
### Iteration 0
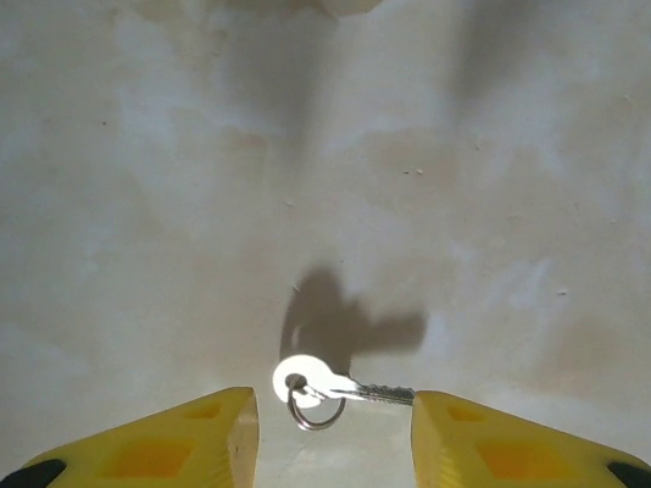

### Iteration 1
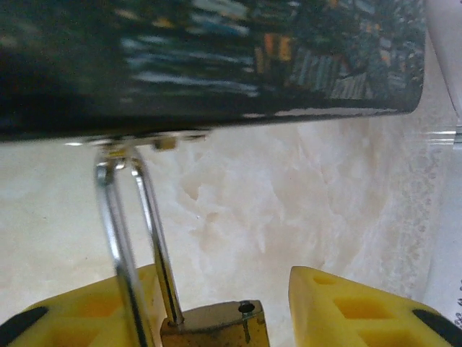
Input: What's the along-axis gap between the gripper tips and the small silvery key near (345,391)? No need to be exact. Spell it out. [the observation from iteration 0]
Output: Two centimetres.
